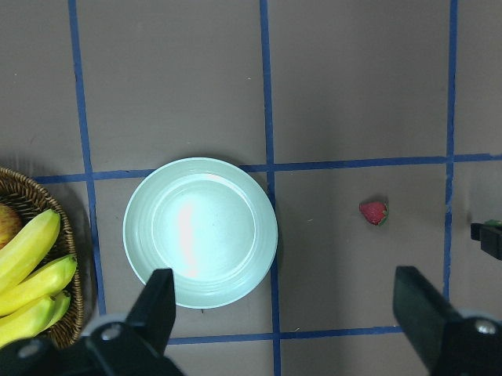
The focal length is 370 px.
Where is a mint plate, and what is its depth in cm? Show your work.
Location: (199, 231)
Endpoints: (135, 191), (267, 273)
Size in pixels = √((267 - 135)² + (273 - 191)²) = 155 px
Physical size ≈ 19.8 cm
Distance from the camera = focal length × physical size / size in pixels = 370 × 19.8 / 155 = 47.3 cm
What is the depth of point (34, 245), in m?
0.420
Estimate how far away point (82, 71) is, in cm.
46.6
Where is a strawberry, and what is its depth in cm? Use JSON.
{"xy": [374, 211], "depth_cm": 46.9}
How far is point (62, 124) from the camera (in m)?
0.474
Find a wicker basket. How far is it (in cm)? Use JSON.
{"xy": [39, 194], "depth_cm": 45.5}
